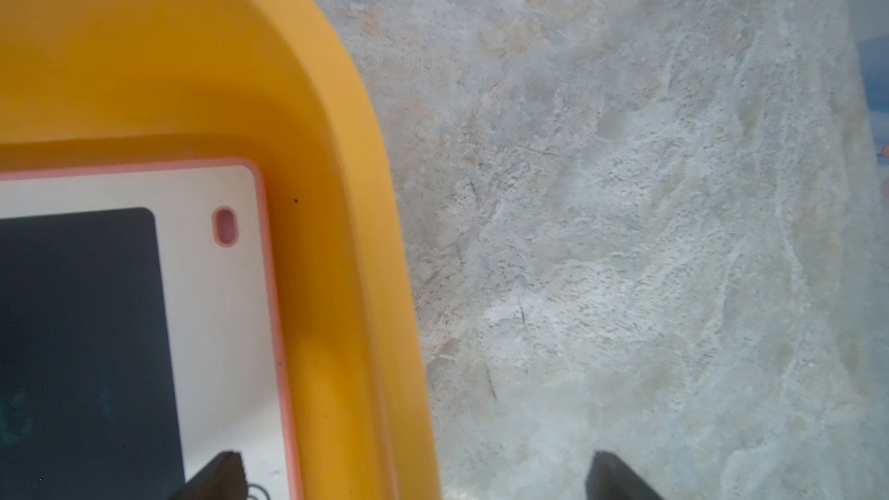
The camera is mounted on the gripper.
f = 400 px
<question>camera to the tablet distance pls</question>
<answer>Approx. 10.4 cm.</answer>
<question>How big a vertical shift, in the gripper's frame, aims the gripper at the tablet?</question>
<answer>Up 1.8 cm.</answer>
